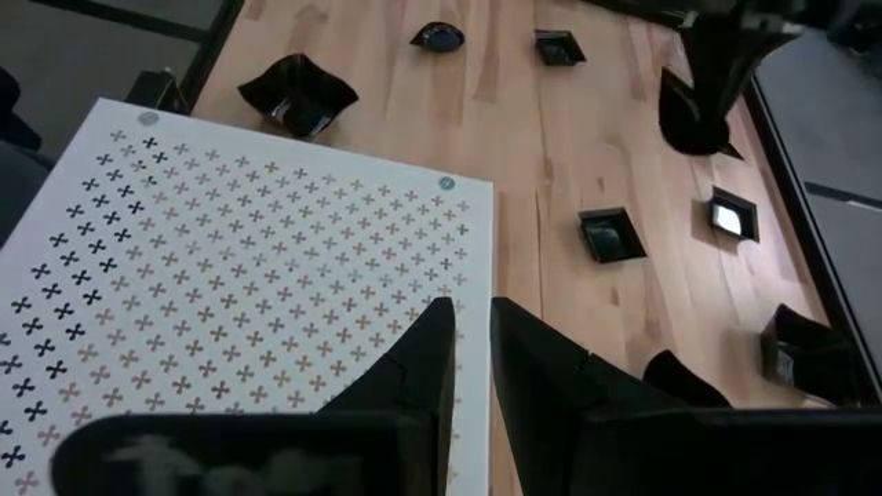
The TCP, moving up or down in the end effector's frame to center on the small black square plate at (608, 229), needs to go 3.9 inches down.
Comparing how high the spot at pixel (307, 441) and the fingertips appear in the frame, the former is lower.
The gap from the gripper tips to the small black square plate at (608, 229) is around 16.5 inches.
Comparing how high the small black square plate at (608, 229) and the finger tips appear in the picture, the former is higher.
